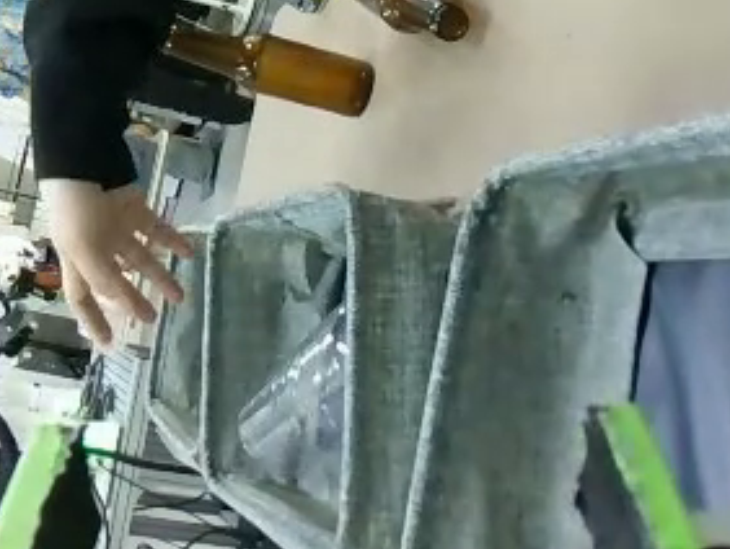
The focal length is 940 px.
depth of pixel (539, 24) ... 22.4 inches.
pixel (350, 110) vs pixel (707, 369) nearer ... Pixel (707, 369).
pixel (653, 268) camera depth ... 16.6 inches.
sensor-to-pixel (542, 431) distance ... 17.6 inches.
camera depth of pixel (252, 84) ... 31.5 inches.
pixel (177, 91) z distance from camera ... 176.9 inches.
